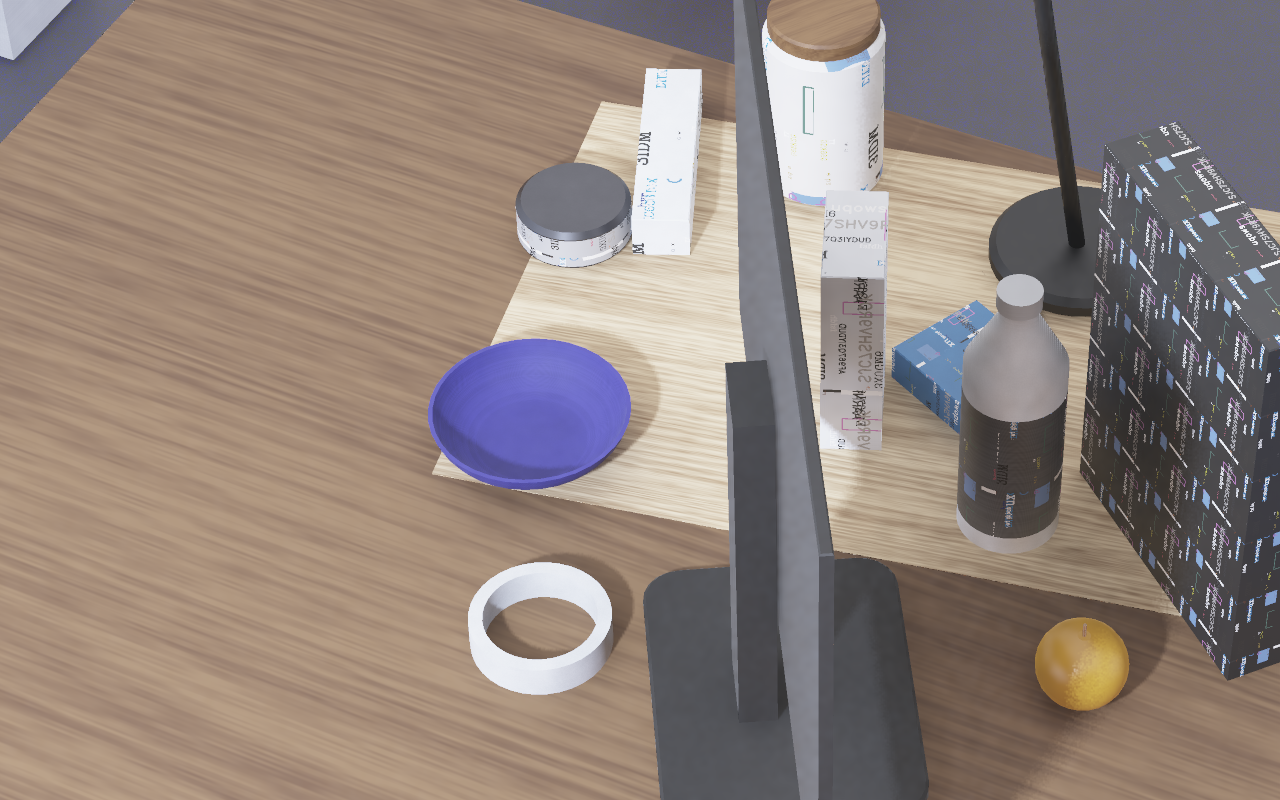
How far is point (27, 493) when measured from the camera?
2.496m

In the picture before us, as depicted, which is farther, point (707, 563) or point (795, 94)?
point (795, 94)

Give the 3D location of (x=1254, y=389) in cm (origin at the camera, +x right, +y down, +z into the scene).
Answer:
(36.8, -0.6, 216.4)

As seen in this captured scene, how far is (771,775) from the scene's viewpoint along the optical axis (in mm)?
2285

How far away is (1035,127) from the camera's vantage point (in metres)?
3.812

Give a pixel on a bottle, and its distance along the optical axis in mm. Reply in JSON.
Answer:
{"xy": [1012, 424], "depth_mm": 2338}

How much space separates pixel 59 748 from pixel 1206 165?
2.696 feet

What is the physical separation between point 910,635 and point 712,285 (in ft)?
1.192

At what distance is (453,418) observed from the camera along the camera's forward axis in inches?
98.91

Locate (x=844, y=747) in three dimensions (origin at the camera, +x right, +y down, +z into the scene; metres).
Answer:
(0.130, 0.221, 2.299)

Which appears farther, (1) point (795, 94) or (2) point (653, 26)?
(2) point (653, 26)

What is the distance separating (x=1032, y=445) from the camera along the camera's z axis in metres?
2.354

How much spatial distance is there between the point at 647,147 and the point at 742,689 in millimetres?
538

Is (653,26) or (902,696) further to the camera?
(653,26)

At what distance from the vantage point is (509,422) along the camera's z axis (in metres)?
2.523

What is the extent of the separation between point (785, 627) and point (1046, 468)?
27.6cm

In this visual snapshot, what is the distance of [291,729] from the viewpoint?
233.8cm

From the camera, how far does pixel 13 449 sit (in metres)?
2.527
